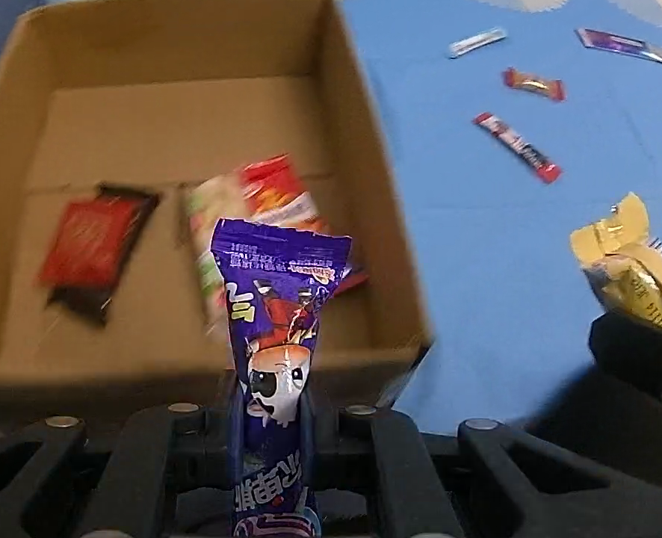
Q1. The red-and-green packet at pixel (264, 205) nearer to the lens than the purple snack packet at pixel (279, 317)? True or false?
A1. false

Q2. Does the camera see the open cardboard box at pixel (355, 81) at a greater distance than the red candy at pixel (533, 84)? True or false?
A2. false

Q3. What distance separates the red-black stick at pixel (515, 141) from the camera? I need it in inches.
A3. 20.8

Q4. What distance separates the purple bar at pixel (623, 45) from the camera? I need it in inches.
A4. 25.5

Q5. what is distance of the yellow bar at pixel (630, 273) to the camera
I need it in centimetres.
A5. 15.3

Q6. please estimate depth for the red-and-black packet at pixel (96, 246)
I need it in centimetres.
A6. 36.5

